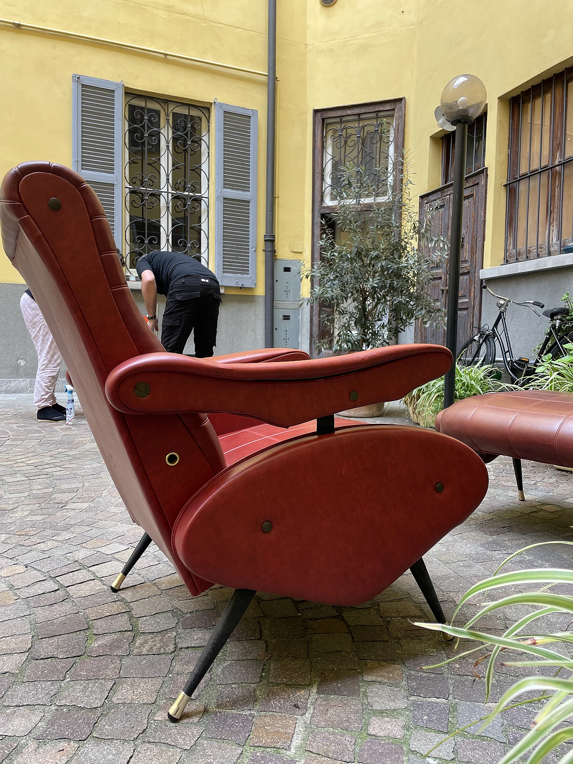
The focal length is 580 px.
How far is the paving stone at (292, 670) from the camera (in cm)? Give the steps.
Edges: (269, 672), (310, 672)
Physical span: about 9.3 cm
Span in pixels = 310 - 269 = 41 px
Depth = focal length * physical span / span in pixels = 580 * 9.3 / 41 = 131.6 cm
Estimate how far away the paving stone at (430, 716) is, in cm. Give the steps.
Edges: (412, 716), (448, 716)
Physical span: about 7.3 cm
Span in pixels = 448 - 412 = 36 px
Depth = focal length * physical span / span in pixels = 580 * 7.3 / 36 = 117.6 cm
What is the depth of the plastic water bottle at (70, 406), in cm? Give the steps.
Edges: (68, 384), (69, 423)
Physical span: about 31.2 cm
Span in pixels = sqrt((69 - 68)^2 + (423 - 384)^2) = 39 px
Depth = focal length * physical span / span in pixels = 580 * 31.2 / 39 = 464.0 cm
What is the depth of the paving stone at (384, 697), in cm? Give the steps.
Edges: (367, 697), (406, 697)
Physical span: about 8.2 cm
Span in pixels = 406 - 367 = 39 px
Depth = focal length * physical span / span in pixels = 580 * 8.2 / 39 = 121.9 cm
